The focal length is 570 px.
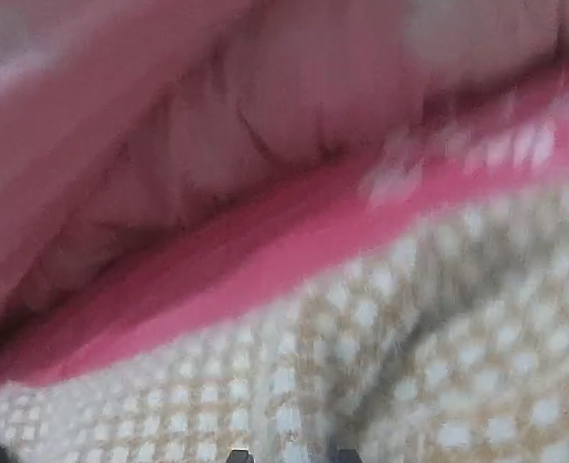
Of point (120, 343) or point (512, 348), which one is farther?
point (120, 343)

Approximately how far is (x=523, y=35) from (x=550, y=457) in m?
0.241

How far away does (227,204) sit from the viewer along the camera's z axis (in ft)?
1.335

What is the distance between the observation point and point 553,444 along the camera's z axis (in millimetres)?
128

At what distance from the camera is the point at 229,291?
32.9cm

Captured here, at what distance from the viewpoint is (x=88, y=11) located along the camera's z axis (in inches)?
10.35

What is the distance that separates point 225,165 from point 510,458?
28.7cm

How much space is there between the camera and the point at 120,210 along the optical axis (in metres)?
0.417

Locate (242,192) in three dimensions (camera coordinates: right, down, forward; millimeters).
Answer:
(-29, -27, 396)

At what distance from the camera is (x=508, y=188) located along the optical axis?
10.18 inches

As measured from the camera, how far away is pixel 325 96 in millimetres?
336

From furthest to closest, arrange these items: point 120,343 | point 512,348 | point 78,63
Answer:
point 120,343
point 78,63
point 512,348

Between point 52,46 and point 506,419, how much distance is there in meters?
0.263

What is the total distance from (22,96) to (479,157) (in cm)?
24.4

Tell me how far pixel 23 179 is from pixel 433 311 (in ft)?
0.865

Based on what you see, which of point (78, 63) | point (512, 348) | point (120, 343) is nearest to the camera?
point (512, 348)

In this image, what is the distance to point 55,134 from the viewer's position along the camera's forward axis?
312 millimetres

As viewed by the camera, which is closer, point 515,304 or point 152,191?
point 515,304

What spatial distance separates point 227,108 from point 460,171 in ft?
0.487

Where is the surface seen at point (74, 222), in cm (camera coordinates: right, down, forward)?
(-15.7, -1.0, 41.4)

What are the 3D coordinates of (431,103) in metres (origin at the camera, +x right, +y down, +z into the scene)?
(0.087, -0.078, 0.332)

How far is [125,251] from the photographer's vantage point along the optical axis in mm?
456
